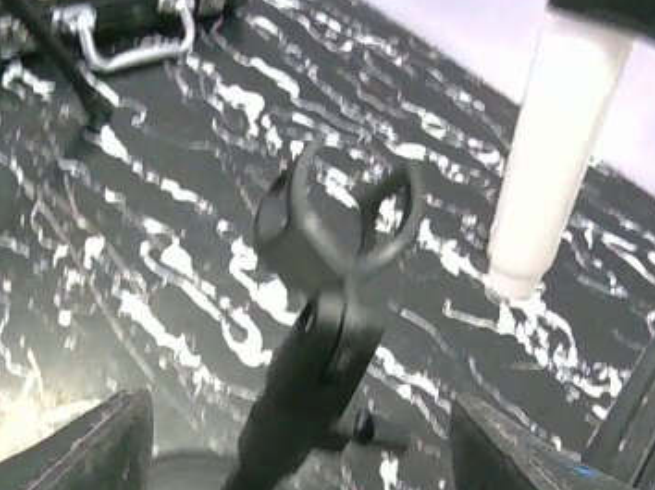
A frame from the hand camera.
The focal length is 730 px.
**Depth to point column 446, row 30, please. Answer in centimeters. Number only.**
76.2

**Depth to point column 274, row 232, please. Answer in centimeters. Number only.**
20.6

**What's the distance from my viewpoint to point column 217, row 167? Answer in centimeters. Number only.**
50.8

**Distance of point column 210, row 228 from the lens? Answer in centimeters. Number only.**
46.2

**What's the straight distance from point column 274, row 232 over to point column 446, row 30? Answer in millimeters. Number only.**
610

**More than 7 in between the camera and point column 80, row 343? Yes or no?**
Yes.

